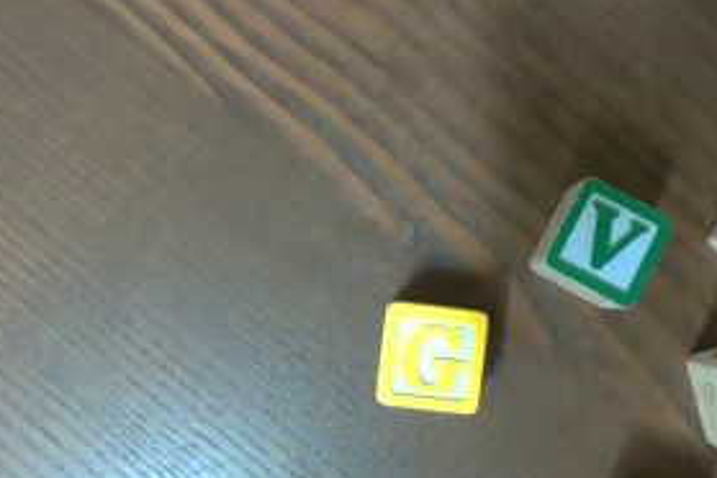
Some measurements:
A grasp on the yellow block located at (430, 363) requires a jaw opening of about 1.2 in.
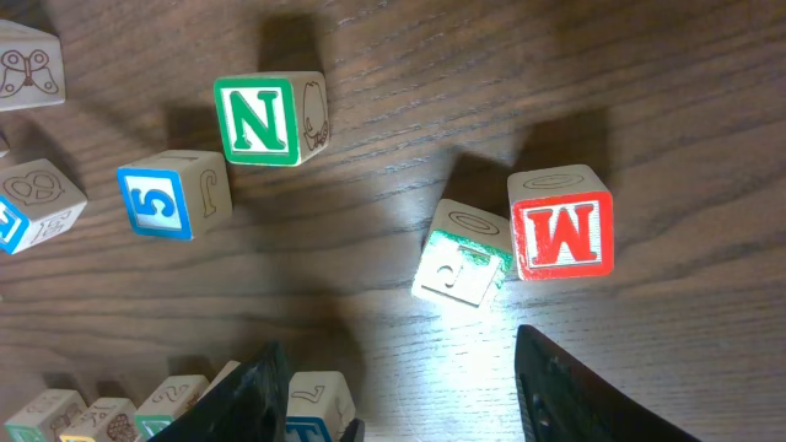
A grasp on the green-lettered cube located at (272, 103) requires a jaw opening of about 1.6 in.
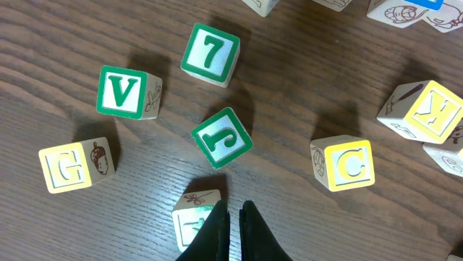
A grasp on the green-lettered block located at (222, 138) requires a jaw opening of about 1.2 in.
